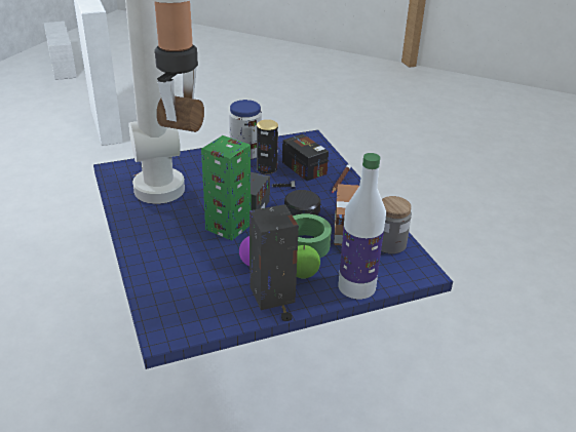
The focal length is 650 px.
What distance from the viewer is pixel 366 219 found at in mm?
1177

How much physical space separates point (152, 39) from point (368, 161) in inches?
20.22

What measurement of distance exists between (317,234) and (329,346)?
2.626 ft

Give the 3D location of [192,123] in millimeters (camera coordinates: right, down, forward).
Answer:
(-158, -153, 1069)

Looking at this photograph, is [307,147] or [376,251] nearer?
[376,251]

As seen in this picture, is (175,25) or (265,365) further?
(265,365)

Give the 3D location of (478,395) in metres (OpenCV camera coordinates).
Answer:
(0.582, 0.547, 1.986)

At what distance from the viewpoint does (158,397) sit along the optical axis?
1947 mm

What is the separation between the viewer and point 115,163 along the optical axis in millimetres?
1685

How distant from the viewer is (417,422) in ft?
6.232

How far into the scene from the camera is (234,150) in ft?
4.381

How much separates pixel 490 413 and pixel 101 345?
4.036ft

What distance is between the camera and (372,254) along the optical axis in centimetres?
122.5

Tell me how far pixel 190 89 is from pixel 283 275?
38.2cm

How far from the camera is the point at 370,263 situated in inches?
48.64

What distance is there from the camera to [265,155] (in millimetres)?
1625

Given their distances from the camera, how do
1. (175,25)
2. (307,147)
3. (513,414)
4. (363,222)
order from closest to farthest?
(175,25) < (363,222) < (307,147) < (513,414)

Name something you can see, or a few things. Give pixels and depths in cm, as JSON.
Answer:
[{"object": "jar", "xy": [395, 224], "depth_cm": 135.2}, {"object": "can", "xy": [267, 146], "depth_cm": 161.0}, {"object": "box", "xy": [305, 157], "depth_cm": 160.9}]
